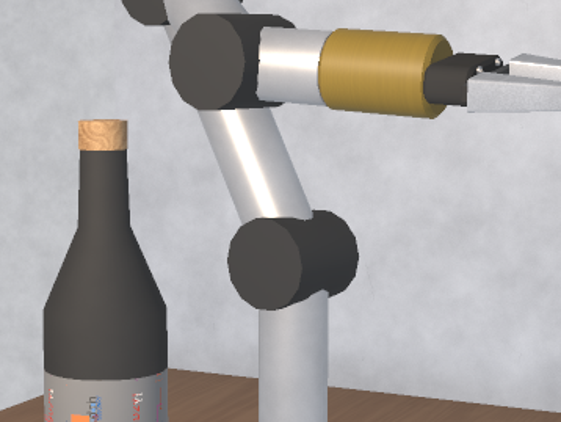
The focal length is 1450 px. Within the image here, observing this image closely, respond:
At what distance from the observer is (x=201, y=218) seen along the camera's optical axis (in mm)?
1538

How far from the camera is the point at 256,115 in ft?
3.378

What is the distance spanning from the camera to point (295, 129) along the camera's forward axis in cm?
148.2

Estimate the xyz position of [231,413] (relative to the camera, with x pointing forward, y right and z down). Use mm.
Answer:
(1380, -47, 192)

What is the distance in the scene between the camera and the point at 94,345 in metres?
0.846

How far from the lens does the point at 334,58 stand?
3.023 ft

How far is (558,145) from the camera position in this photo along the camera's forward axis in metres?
1.372

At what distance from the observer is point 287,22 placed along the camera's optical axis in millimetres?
990

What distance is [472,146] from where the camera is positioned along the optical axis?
1407mm

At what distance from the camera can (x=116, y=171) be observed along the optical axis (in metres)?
0.861

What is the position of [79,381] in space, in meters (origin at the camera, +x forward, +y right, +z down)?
(0.850, -0.119, 0.101)
